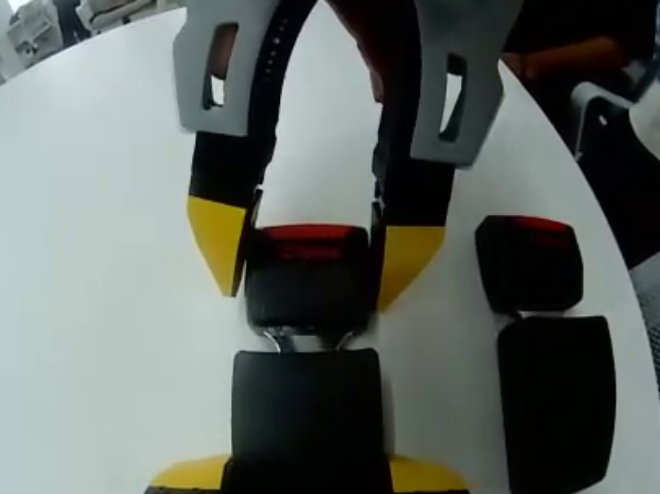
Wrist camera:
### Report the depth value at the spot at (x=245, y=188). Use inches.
4.3

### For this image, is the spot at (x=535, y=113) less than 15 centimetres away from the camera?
No

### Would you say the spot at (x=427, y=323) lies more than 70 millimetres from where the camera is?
Yes

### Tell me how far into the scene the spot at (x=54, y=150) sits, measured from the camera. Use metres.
0.218

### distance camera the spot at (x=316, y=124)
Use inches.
8.7

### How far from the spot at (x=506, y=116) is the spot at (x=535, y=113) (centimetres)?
4.4

